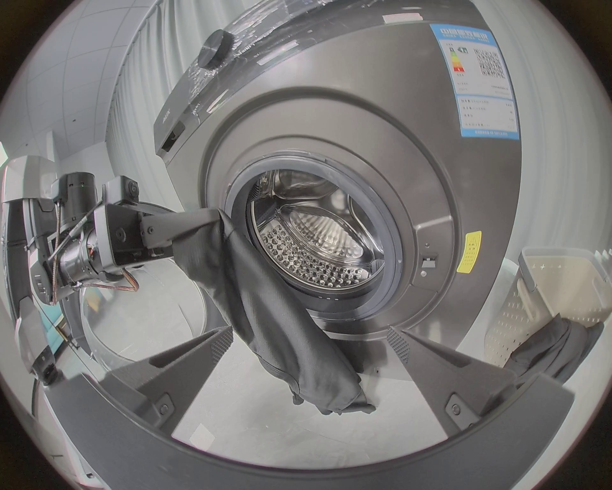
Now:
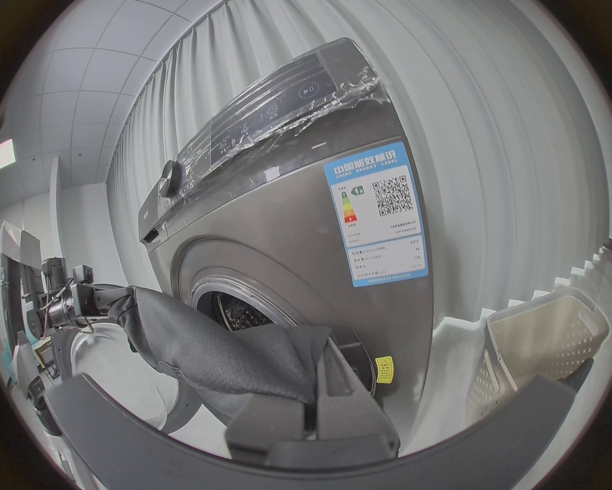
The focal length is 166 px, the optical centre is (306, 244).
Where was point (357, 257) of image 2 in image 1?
[466, 105]
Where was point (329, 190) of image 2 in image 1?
[438, 43]
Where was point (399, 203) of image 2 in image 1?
[495, 70]
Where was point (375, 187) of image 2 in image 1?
[476, 52]
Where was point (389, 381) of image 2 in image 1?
[469, 270]
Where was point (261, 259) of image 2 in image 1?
[349, 108]
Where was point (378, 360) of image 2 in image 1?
[468, 236]
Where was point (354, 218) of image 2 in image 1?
[462, 69]
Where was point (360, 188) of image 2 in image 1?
[464, 48]
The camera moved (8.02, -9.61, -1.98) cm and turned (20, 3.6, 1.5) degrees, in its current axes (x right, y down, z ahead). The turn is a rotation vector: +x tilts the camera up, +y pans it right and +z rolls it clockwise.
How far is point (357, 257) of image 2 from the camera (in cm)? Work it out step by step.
In image 1: (466, 105)
Lens distortion: too large to triangulate
Estimated depth ≈ 14.0 cm
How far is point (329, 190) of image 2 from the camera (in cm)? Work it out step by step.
In image 1: (438, 43)
Lens distortion: too large to triangulate
Estimated depth ≈ 13.4 cm
